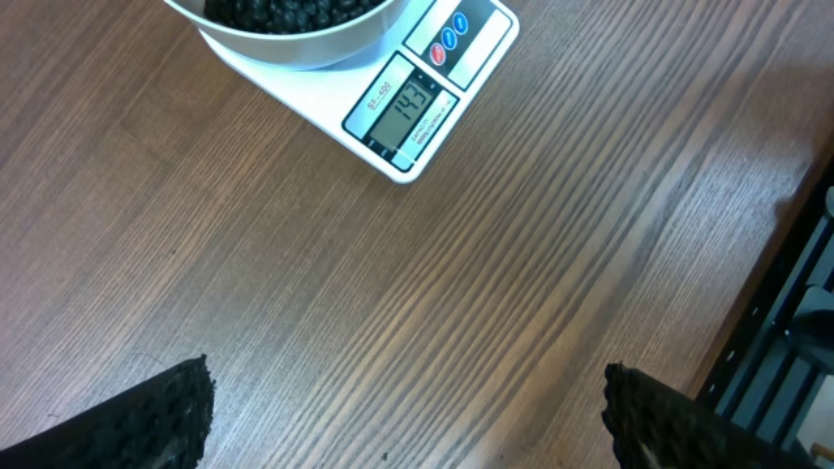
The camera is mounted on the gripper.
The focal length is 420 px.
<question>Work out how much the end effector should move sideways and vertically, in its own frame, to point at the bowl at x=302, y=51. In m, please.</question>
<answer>0.059 m left, 0.062 m up</answer>
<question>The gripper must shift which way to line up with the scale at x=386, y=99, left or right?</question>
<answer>Left</answer>
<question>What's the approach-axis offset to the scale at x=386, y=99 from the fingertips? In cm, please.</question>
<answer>~22.6 cm</answer>
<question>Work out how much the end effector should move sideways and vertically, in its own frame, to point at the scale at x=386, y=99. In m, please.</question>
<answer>0.022 m left, 0.029 m up</answer>
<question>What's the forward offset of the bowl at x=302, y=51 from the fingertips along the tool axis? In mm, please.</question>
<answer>~166 mm</answer>
